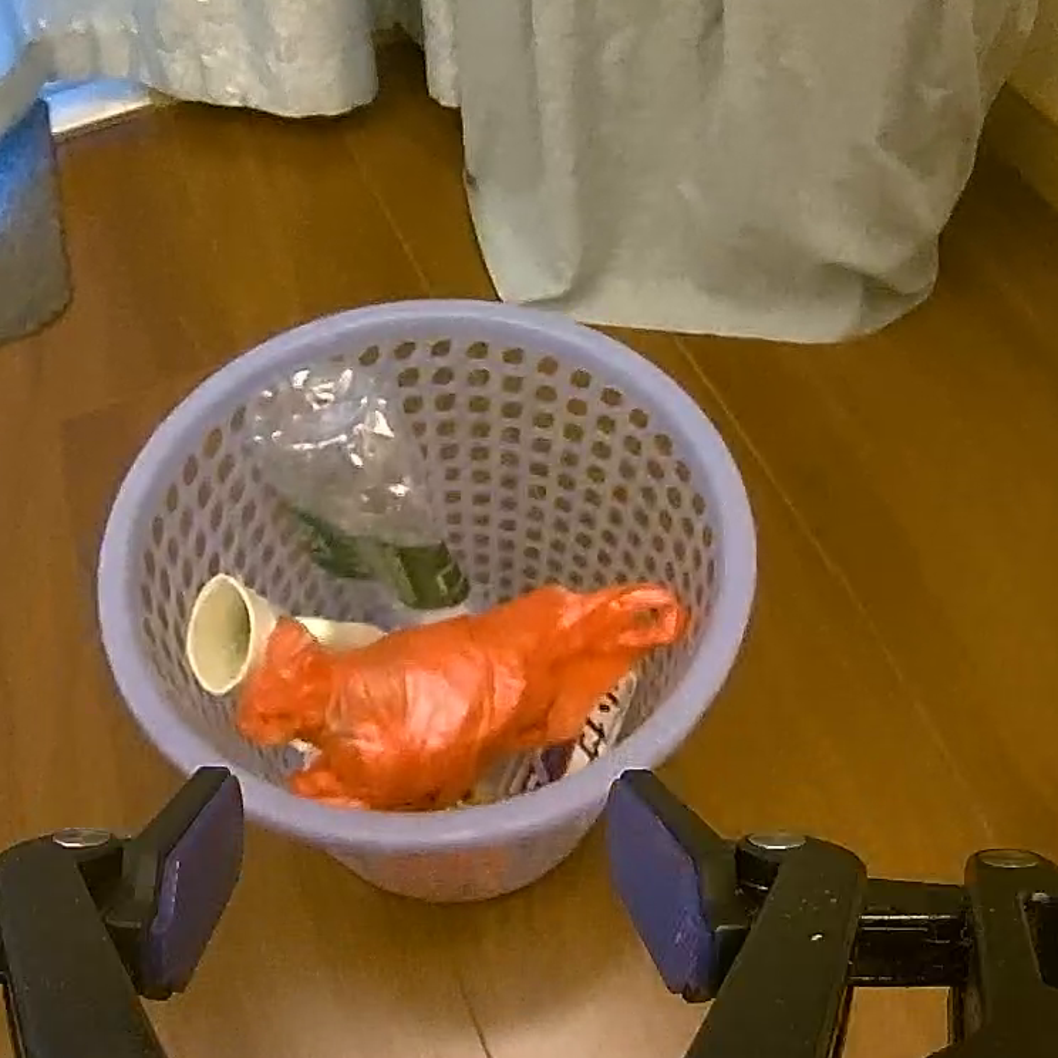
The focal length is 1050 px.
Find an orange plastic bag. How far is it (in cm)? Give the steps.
Position in the image: (407, 718)
Edge pixels: (238, 729), (614, 683)
Size in pixels = √((614 − 238)² + (729 − 683)²) = 379 px
True size ≈ 14.9 cm
Distance from the camera = focal length × true size ÷ size in pixels = 1050 × 14.9 ÷ 379 = 41.3 cm
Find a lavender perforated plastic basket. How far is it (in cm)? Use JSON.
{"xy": [572, 461], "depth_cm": 44.0}
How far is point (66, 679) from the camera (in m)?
0.60
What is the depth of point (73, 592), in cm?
63.9
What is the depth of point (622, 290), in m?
0.70
